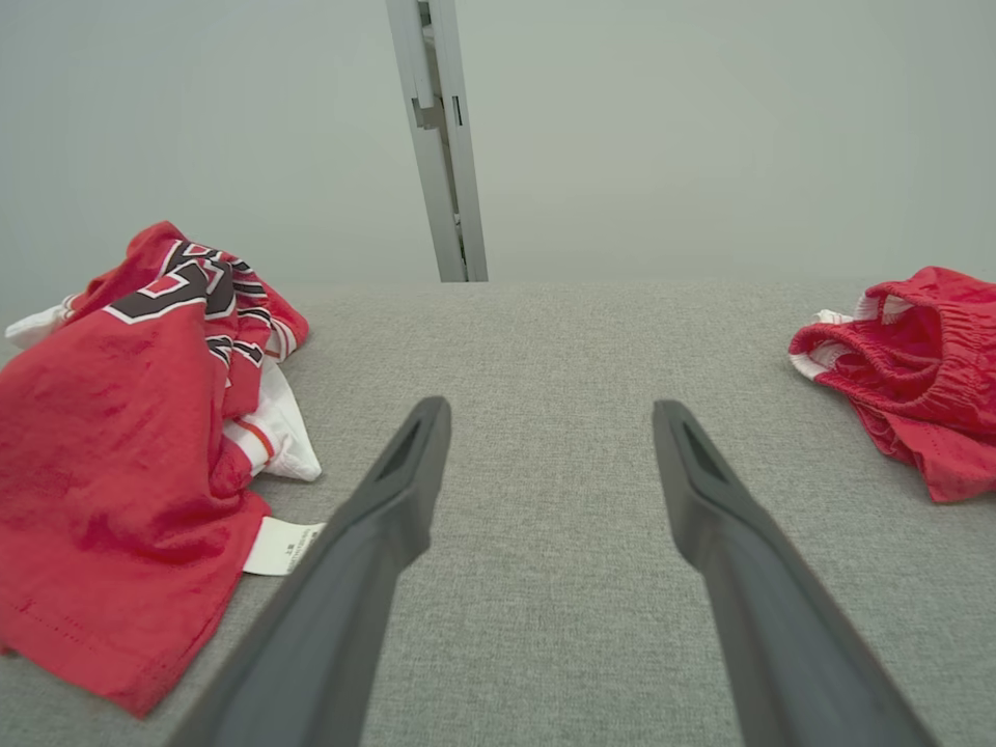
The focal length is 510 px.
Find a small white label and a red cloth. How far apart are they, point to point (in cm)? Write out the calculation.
Small white label: at (286, 537), depth ≈ 23.0 cm
Red cloth: at (106, 506), depth ≈ 21.3 cm
Difference in the image plane ≈ 7.4 cm
Depth difference = 23.0 - 21.3 = 1.7 cm
Total distance = sqrt(difference in the image plane^2 + depth difference^2) = sqrt(7.4^2 + 1.7^2) = 7.6 cm
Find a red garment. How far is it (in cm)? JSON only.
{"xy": [983, 371], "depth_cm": 22.5}
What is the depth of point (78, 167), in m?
0.758
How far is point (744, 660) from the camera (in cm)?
6.5
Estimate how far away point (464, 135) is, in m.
0.694
